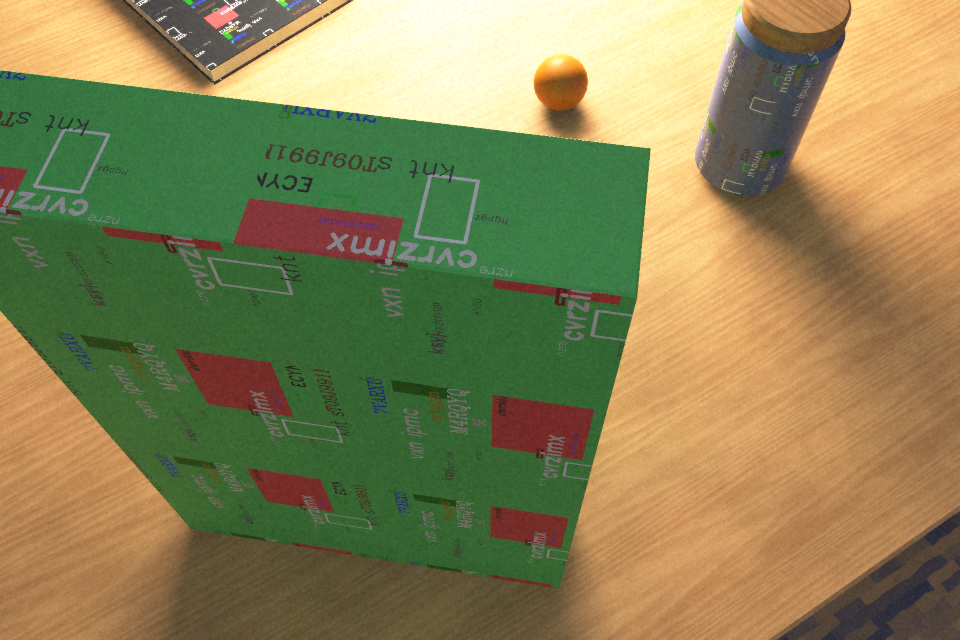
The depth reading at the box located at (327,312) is 28cm.
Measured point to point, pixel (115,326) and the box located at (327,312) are 8cm apart.
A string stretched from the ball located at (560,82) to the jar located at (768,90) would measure 16cm.
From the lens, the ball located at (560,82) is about 65cm away.
